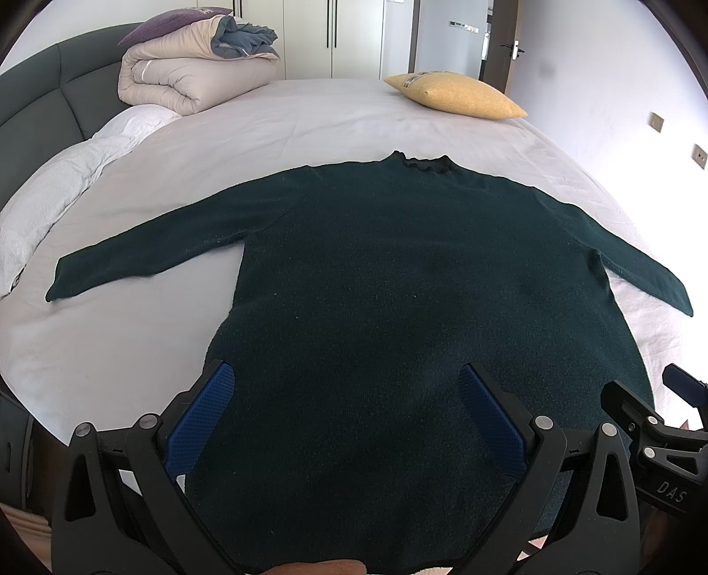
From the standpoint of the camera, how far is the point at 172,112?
0.858 meters

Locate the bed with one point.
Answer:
(310, 123)

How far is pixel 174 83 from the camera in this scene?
805 mm

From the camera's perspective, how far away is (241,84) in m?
0.913

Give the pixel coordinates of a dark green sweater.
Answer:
(416,283)
